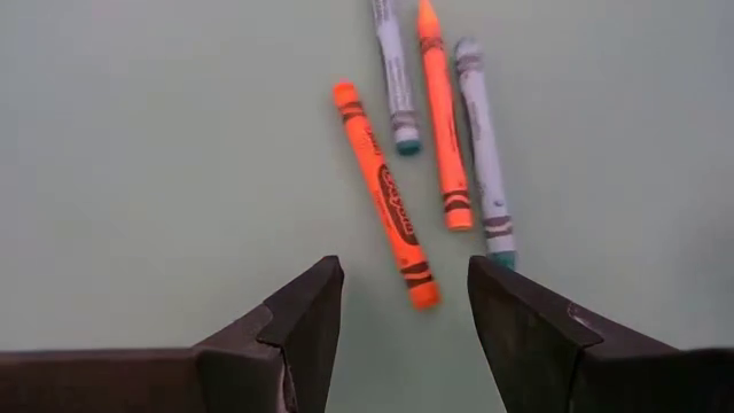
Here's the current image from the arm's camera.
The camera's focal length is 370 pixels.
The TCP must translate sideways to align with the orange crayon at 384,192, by 6 millimeters left.
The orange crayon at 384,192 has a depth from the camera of 122 millimeters.
